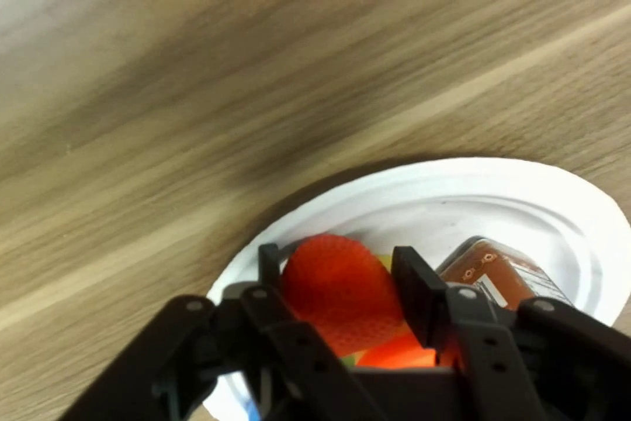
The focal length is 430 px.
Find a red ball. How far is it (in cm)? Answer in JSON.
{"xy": [342, 298], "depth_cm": 15.4}
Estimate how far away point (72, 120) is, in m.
0.15
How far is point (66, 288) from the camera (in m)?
0.20
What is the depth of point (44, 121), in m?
0.15
